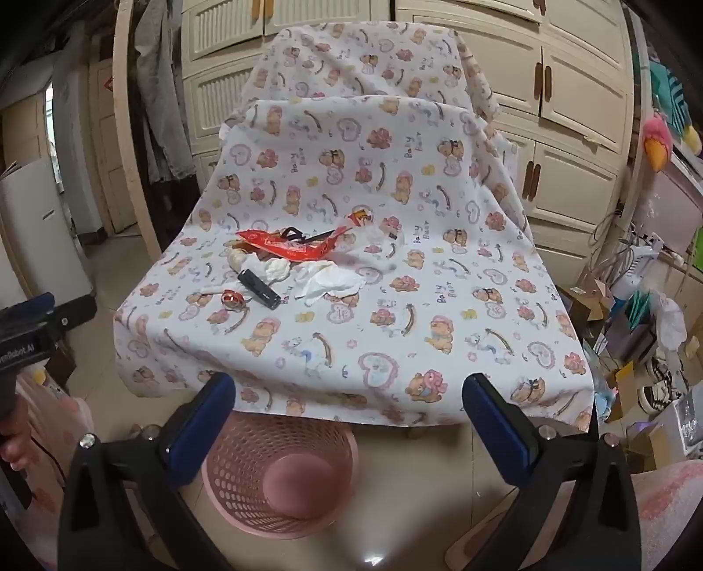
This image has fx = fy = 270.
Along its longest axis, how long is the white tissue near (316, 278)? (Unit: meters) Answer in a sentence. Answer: In real life, the white tissue near (316, 278) is about 0.068 m long.
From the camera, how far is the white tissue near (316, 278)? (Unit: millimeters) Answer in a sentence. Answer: In this image, the depth of the white tissue near (316, 278) is roughly 284 mm.
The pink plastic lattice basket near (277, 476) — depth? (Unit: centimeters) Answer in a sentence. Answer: The distance from the camera to the pink plastic lattice basket near (277, 476) is 47.3 cm.
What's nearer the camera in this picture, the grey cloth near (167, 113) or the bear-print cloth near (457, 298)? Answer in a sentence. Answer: Comparing the grey cloth near (167, 113) with the bear-print cloth near (457, 298), the nearer to the camera is the bear-print cloth.
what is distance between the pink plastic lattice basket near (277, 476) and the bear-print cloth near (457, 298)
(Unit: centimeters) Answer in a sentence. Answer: distance from the pink plastic lattice basket near (277, 476) to the bear-print cloth near (457, 298) is roughly 51.4 cm
